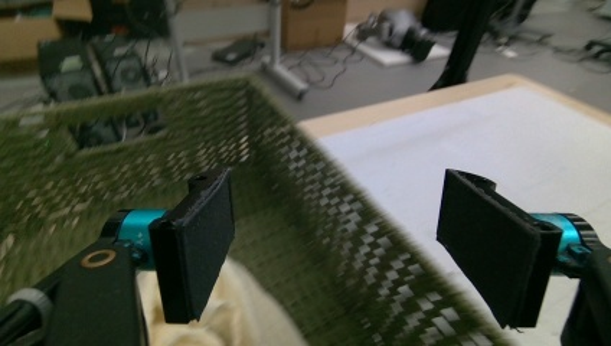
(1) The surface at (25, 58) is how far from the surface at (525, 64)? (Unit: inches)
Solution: 137.7 inches
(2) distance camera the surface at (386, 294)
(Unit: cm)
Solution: 20.8 centimetres
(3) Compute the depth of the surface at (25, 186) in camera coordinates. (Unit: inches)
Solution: 10.8 inches
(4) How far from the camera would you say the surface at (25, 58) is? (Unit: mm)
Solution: 1805 millimetres
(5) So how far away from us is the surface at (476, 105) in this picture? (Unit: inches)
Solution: 22.6 inches
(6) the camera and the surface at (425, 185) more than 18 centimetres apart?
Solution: yes
